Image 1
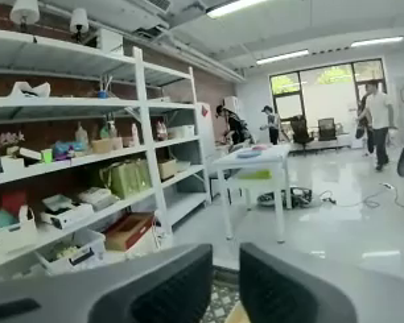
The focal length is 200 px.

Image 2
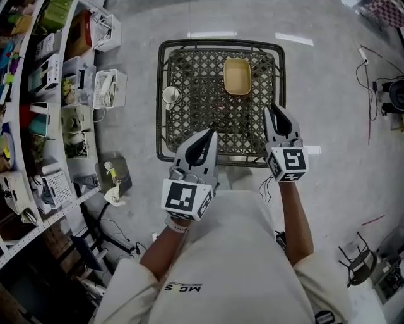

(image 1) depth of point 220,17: 2.8 m
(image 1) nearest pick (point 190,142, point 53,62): Point 53,62
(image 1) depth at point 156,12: 2.1 m
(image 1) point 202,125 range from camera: 2.9 m
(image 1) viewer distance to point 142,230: 1.9 m
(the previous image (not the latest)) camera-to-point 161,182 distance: 2.1 m
